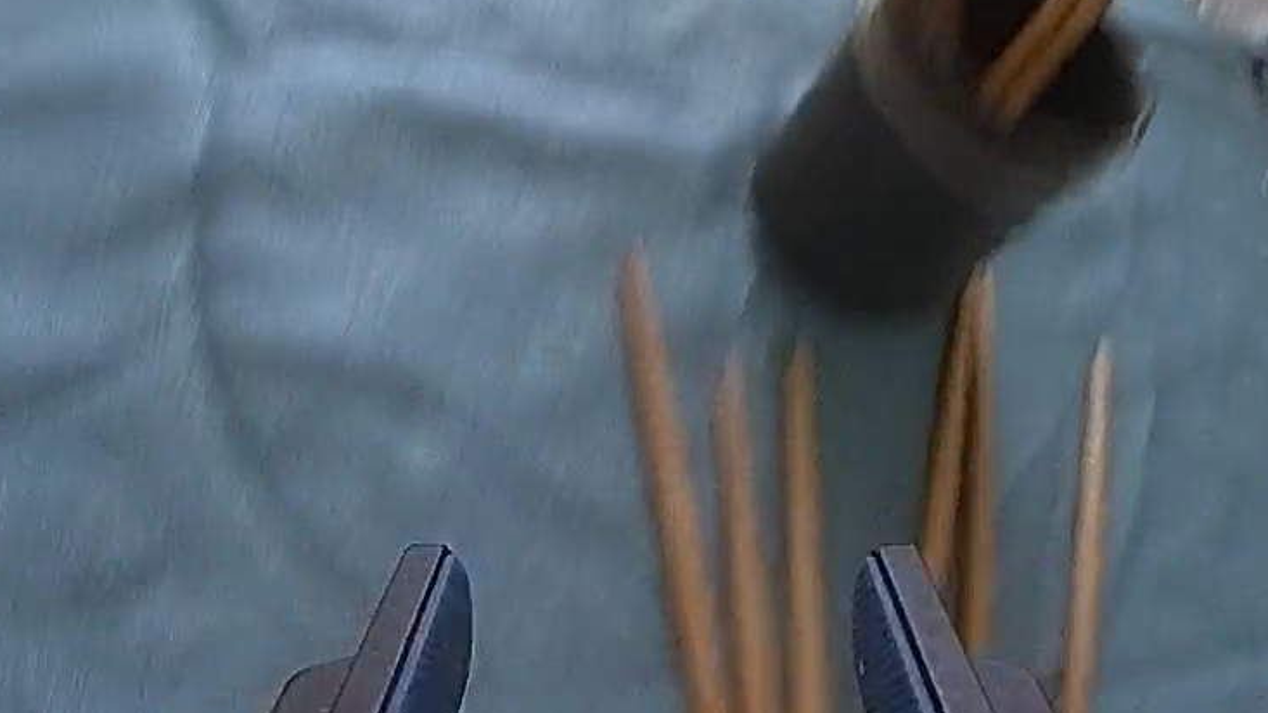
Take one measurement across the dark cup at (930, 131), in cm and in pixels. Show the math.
Physical size ≈ 6.6 cm
Endpoints: (843, 44), (1023, 224)
Size in the image = √((1023 - 843)² + (224 - 44)²) = 255 px
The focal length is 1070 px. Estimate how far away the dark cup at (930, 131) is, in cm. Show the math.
Distance = focal length × physical size / size in the image = 1070 × 6.6 / 255 = 27.7 cm
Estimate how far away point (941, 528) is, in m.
0.28
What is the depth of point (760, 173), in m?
0.32
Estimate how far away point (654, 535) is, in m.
0.26
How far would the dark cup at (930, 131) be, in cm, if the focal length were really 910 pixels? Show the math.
Distance = focal length × physical size / size in the image = 910 × 6.6 / 255 = 23.6 cm
